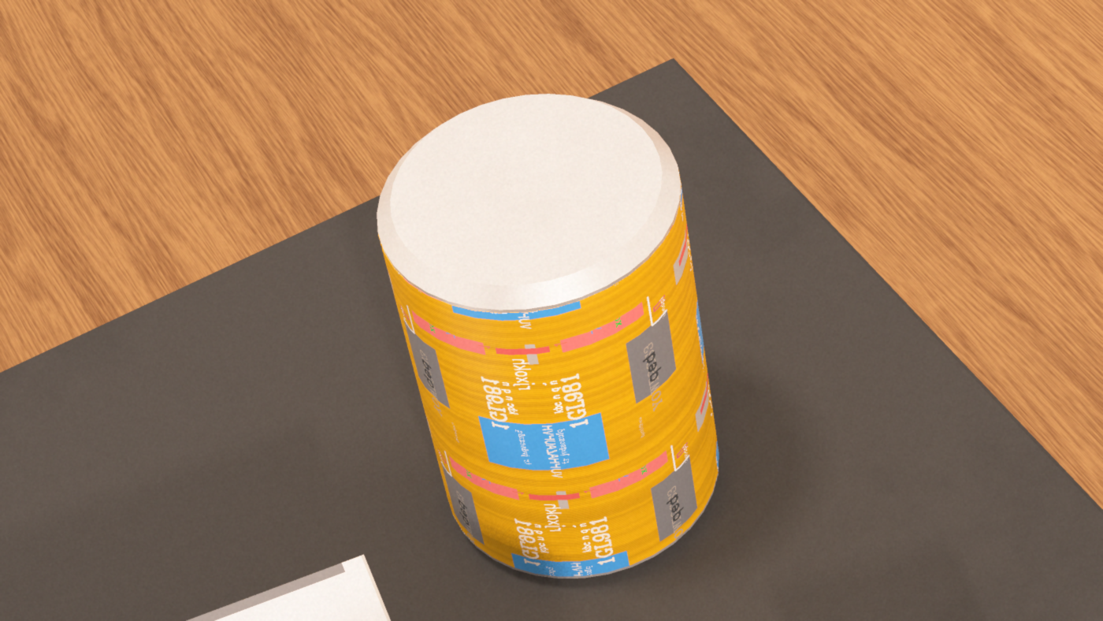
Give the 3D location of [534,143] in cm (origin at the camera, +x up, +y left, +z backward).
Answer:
(4.1, 0.4, -62.2)

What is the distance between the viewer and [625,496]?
0.642m

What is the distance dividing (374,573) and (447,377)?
0.272 feet

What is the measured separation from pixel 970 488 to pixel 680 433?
84 millimetres

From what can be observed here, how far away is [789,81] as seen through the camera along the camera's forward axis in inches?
86.02

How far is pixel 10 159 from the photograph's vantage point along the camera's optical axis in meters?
2.256

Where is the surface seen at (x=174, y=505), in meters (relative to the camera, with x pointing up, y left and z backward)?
(-0.054, 0.104, -0.704)

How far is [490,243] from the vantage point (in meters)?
0.600

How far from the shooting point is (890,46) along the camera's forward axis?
2.199 metres

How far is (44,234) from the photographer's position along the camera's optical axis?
7.159ft

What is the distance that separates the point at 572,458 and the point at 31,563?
166 millimetres

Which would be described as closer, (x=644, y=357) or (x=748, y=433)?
(x=644, y=357)

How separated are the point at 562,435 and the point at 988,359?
1.357 m

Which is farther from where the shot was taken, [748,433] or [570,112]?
[748,433]

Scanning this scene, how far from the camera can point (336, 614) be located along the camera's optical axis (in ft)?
2.049

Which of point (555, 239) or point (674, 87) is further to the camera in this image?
point (674, 87)

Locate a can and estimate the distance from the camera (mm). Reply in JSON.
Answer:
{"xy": [554, 331], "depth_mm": 595}

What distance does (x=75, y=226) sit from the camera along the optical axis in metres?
2.183
